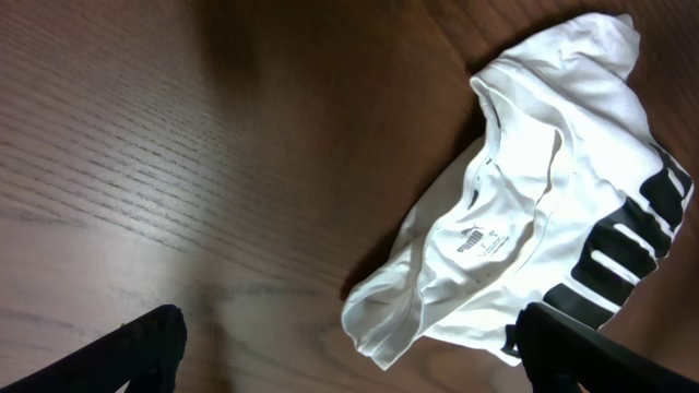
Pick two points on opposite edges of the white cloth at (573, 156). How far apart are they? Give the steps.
Actual span ≈ 26.5 cm
Opposite edges: (467, 346), (638, 43)
Span in pixels = sqrt((638 - 467)^2 + (346 - 43)^2) = 348 px
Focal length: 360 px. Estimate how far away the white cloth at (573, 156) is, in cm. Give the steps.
Depth = focal length * actual span / span in pixels = 360 * 26.5 / 348 = 27.4 cm
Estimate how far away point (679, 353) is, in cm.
48.7
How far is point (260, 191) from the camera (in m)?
0.219
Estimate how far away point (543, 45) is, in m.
0.234
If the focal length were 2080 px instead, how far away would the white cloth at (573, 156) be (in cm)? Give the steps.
Depth = focal length * actual span / span in pixels = 2080 * 26.5 / 348 = 158.4 cm
